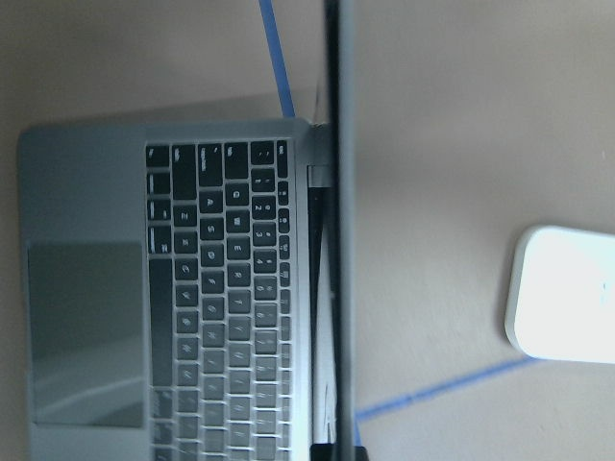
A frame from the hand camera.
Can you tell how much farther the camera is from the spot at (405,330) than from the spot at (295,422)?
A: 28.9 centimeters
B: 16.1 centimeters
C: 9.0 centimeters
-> C: 9.0 centimeters
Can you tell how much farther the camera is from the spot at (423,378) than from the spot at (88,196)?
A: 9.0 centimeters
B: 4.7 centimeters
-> A: 9.0 centimeters
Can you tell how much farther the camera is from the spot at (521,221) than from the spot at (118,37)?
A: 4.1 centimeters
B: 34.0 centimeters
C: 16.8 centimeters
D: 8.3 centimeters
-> D: 8.3 centimeters
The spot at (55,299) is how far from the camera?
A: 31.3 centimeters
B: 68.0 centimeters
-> A: 31.3 centimeters
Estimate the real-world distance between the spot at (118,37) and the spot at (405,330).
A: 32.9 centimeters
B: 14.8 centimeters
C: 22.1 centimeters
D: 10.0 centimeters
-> A: 32.9 centimeters
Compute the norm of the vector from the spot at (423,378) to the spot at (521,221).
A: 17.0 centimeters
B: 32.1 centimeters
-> A: 17.0 centimeters
